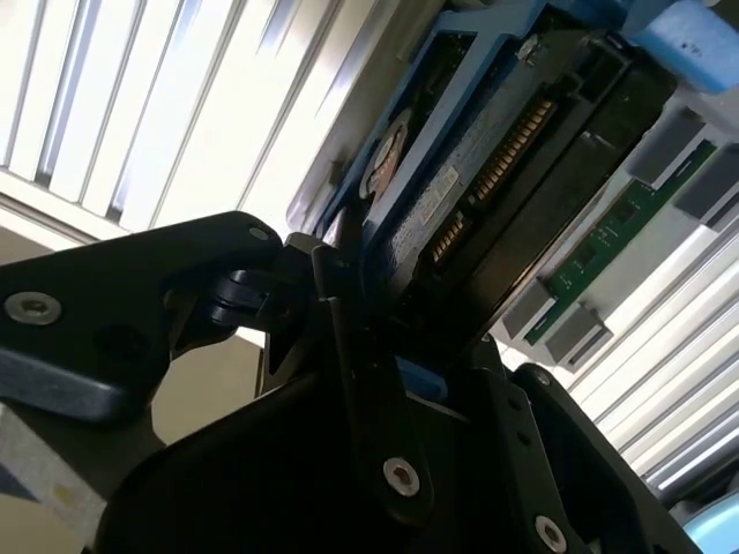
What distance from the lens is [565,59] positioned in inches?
3.37

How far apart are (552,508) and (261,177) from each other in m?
0.222

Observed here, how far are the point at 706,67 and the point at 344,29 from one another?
7.06 inches

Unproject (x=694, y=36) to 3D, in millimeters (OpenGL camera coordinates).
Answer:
(53, 40, -74)

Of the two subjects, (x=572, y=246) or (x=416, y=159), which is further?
(x=572, y=246)

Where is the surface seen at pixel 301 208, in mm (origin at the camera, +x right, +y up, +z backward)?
(-38, 40, -254)

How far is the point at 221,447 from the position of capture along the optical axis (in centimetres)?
6.3

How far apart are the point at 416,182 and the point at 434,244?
1.15 inches

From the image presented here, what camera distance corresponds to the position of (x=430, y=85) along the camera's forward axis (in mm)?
159

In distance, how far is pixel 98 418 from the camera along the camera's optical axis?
0.060 m

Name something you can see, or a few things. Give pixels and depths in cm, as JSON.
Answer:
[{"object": "disk", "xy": [485, 195], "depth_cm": 9.7}]

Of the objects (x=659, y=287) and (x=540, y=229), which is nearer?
(x=540, y=229)

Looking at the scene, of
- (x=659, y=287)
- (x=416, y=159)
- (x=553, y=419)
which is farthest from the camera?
(x=659, y=287)

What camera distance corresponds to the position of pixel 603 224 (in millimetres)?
251

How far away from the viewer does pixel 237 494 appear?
5.9cm

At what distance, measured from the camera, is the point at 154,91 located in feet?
0.758

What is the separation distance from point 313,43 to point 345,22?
0.018 meters

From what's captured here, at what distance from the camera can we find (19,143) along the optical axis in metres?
0.243
